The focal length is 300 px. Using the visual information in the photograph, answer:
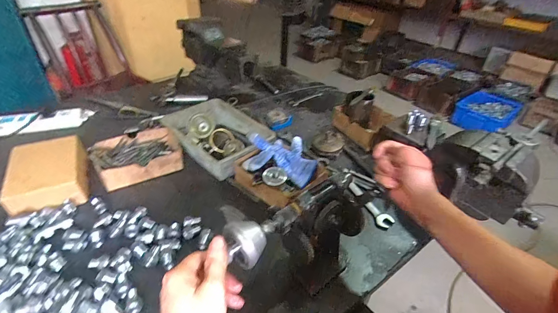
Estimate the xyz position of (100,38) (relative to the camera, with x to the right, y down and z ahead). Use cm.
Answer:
(-106.7, -70.6, 178.8)

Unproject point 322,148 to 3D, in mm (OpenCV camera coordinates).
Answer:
(109, -21, 755)

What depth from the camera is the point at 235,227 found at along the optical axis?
0.329 meters

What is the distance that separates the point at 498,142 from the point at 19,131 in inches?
44.22

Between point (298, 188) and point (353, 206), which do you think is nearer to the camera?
point (353, 206)

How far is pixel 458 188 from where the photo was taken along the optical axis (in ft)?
1.971

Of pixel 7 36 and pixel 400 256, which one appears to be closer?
pixel 400 256

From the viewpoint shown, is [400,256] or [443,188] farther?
[443,188]

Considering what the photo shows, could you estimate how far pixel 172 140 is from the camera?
72.0 cm

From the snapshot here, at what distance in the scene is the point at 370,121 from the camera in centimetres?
88.8

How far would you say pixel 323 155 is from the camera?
0.749m

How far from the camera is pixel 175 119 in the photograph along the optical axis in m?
0.763

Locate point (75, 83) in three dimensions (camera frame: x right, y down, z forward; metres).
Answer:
(-1.177, -0.424, 1.728)

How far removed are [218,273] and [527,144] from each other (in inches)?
24.36

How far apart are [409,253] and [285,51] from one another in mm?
866

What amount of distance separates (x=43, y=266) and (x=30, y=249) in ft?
0.161

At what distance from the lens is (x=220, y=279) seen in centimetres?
28.1

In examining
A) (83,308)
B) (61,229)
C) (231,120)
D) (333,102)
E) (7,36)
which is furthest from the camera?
(7,36)

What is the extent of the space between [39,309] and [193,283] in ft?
0.930

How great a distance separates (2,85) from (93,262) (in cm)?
172.7

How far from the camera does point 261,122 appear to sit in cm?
81.7

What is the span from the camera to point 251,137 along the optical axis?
26.93 inches

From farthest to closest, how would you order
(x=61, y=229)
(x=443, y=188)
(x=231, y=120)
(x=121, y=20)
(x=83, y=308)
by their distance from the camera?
(x=121, y=20) > (x=231, y=120) > (x=443, y=188) > (x=61, y=229) > (x=83, y=308)
